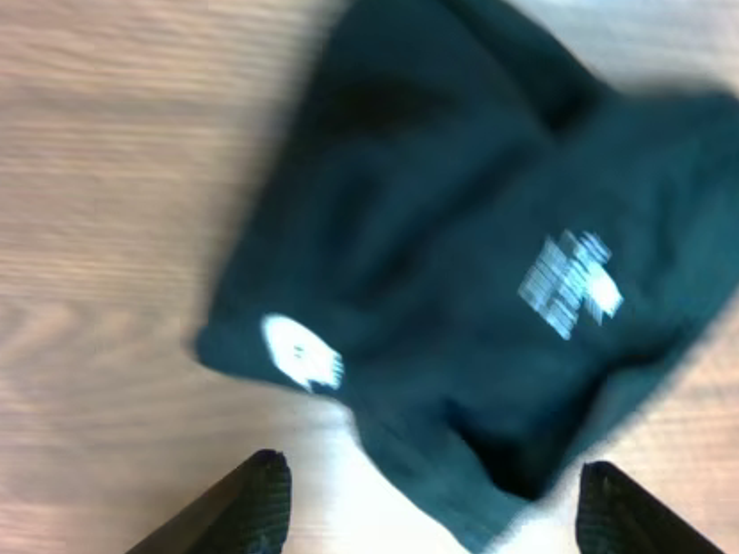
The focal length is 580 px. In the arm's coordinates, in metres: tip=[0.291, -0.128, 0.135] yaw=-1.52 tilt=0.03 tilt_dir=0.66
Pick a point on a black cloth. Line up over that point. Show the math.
Black cloth: at (474, 166)
Where the gripper would land: (440, 263)
Gap right in the picture ~ 0.009 m
Gap up in the picture ~ 0.029 m
Picture right, in the arm's axes = (cos(yaw), sin(yaw)) = (cos(-1.52), sin(-1.52)) = (0.051, -0.999)
Picture up, in the arm's axes = (-sin(yaw), cos(yaw)) = (0.999, 0.051)
Move = gap right * picture right + gap up * picture up = 0.009 * (0.051, -0.999) + 0.029 * (0.999, 0.051) = (0.029, -0.008) m
Target = tip + move = (0.291, -0.128) + (0.029, -0.008) = (0.320, -0.136) m
Length of the move = sqrt(0.029**2 + (-0.008)**2) = 0.030 m
Lined up already (within 0.02 m)? 0.030 >= 0.02, so no
